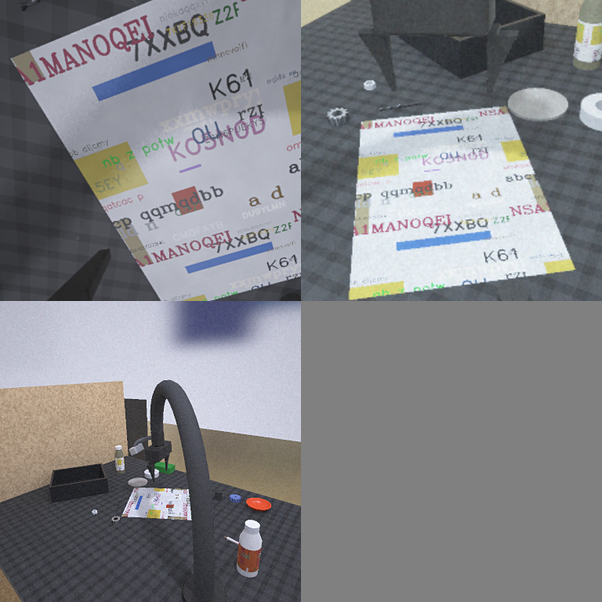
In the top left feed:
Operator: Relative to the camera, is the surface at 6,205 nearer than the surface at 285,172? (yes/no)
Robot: no
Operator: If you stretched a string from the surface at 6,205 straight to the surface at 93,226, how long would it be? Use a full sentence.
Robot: The direct distance between the surface at 6,205 and the surface at 93,226 works out to 7.8 centimetres.
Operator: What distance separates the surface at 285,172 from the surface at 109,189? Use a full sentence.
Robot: The direct distance between the surface at 285,172 and the surface at 109,189 works out to 16.1 centimetres.
